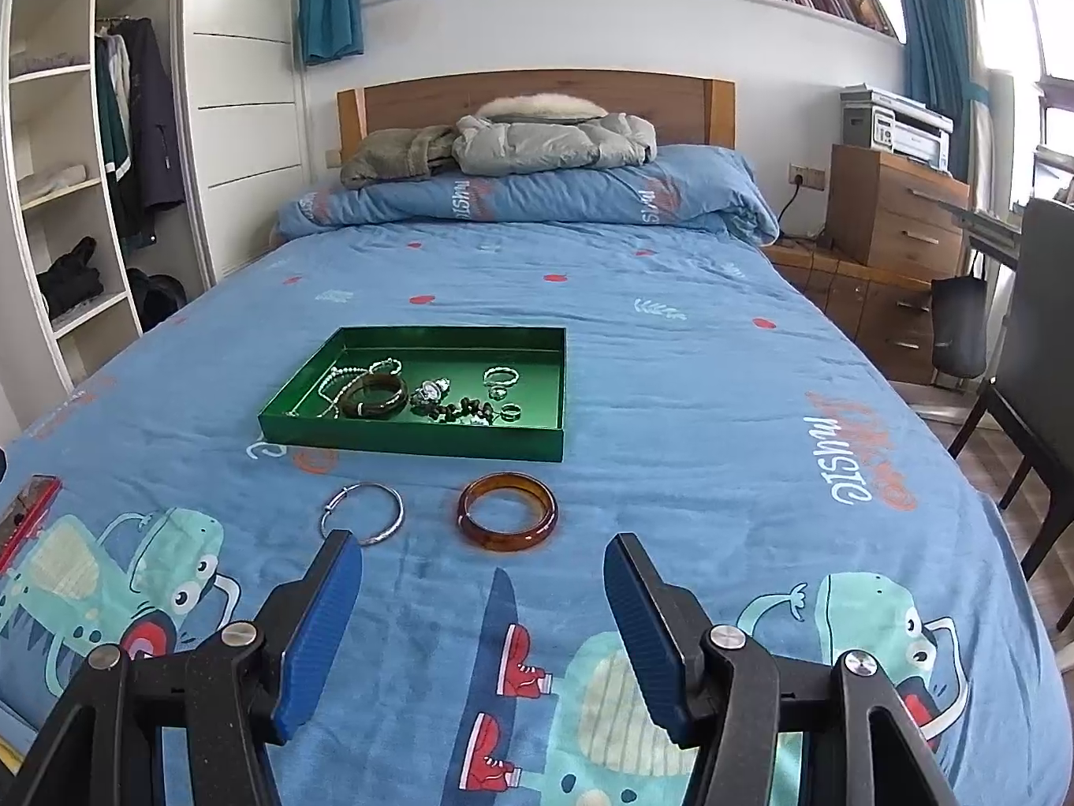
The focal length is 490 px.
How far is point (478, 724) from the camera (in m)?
0.234
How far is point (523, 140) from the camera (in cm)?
124.4
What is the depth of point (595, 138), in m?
1.230
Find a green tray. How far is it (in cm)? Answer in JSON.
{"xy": [409, 442], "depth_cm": 43.2}
